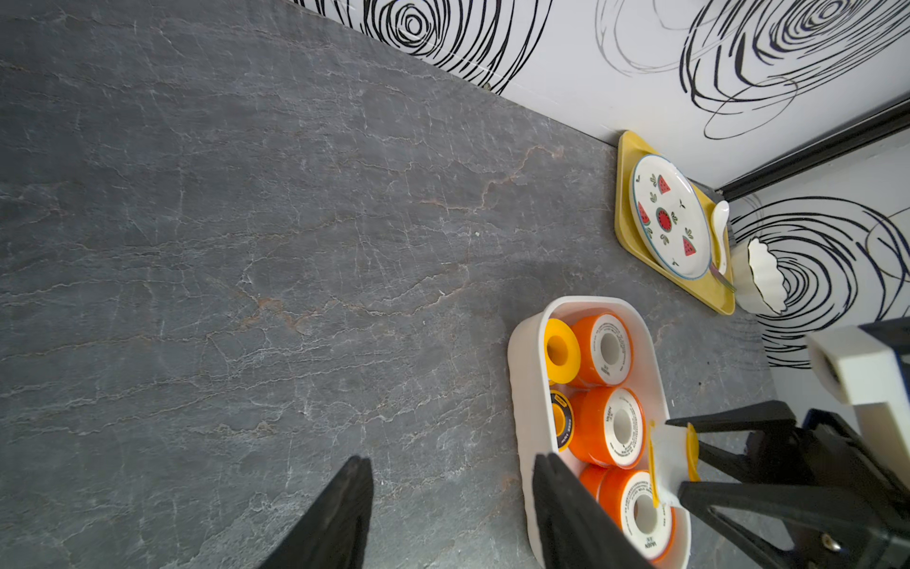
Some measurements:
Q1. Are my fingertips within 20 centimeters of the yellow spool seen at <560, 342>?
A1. no

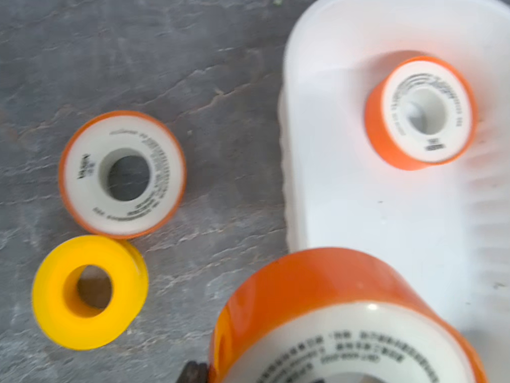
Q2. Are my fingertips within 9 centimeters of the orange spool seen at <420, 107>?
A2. no

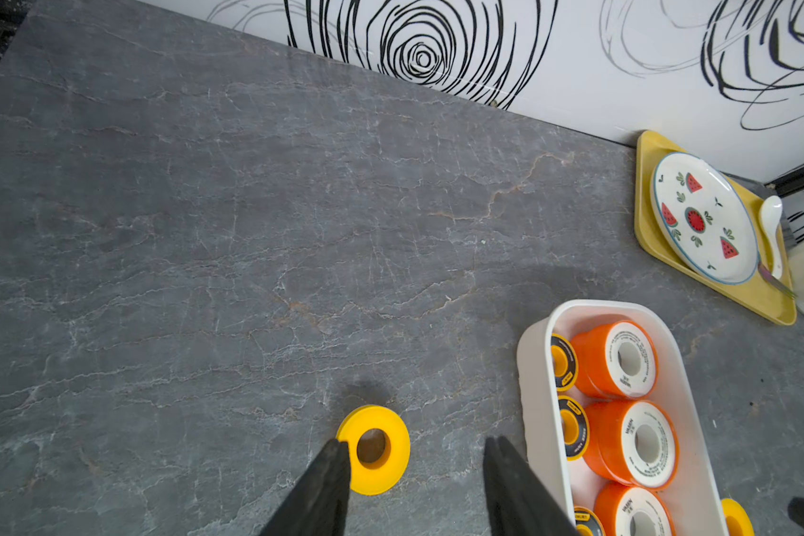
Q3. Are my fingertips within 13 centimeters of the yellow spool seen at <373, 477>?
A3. no

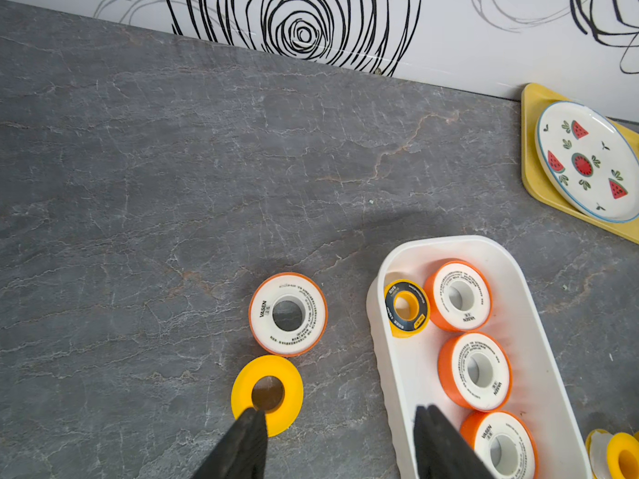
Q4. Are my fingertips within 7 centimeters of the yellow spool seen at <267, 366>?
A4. no

